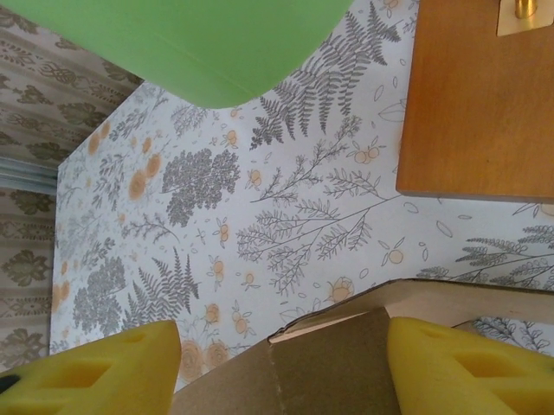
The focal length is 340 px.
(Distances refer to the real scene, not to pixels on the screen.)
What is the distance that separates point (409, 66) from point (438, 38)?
1.17 inches

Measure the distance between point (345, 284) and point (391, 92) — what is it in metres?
0.143

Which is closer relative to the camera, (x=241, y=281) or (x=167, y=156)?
(x=241, y=281)

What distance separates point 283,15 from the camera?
6.2 centimetres

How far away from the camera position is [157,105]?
448 mm

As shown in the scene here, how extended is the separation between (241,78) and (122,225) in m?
0.439

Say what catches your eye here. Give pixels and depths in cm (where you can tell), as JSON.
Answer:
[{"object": "green plastic glass", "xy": [190, 35]}, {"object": "reddish-brown wooden block", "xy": [467, 95], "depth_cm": 19.6}, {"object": "paper box", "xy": [329, 372], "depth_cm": 10.3}]

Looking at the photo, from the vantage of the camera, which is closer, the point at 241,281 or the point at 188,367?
the point at 241,281

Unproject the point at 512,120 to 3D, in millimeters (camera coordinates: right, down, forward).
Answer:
(125, -47, 180)

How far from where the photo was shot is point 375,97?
0.828 ft

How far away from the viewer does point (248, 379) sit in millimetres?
116

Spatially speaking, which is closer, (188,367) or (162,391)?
(162,391)

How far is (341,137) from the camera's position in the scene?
26.5 centimetres

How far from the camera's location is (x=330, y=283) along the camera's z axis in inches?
9.87

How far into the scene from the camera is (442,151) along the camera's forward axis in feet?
0.655

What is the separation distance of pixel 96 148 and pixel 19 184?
234 mm

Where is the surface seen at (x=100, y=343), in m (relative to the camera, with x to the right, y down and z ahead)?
(-0.041, 0.031, 0.076)

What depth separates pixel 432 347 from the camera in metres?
0.072
